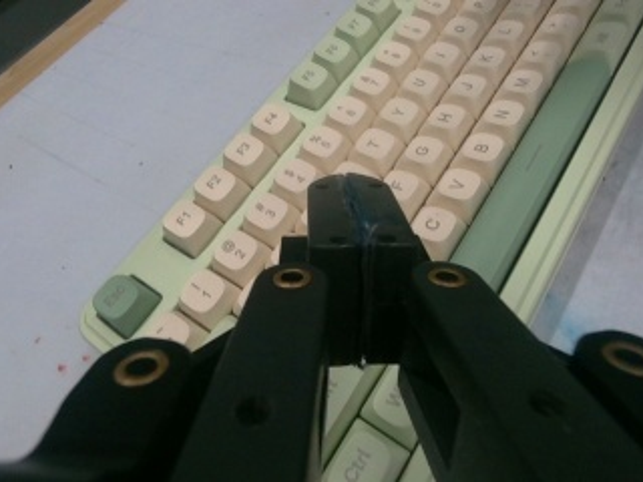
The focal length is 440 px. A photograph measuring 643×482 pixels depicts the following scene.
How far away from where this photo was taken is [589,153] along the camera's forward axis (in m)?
0.16

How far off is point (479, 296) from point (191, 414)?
0.160 feet

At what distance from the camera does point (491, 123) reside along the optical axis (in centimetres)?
16.7

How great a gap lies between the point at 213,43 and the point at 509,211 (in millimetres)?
247

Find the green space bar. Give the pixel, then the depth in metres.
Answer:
(541,169), 0.152 metres

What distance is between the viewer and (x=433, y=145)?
0.17 meters

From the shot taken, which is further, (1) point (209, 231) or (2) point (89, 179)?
(2) point (89, 179)

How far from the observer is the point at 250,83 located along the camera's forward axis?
27.0cm

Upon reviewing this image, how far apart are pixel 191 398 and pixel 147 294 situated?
11.0 cm

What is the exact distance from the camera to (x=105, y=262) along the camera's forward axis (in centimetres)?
22.1

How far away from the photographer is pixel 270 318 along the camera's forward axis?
0.07 metres

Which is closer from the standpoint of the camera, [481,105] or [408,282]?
[408,282]

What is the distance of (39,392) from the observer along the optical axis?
0.19 meters

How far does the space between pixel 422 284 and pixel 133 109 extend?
0.27m

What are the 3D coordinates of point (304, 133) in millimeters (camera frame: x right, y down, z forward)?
(-7, -47, 189)

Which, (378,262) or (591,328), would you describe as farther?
(591,328)

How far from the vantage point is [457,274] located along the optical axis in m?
0.08

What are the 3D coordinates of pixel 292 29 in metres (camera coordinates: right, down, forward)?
(-0.019, -0.141, 0.290)
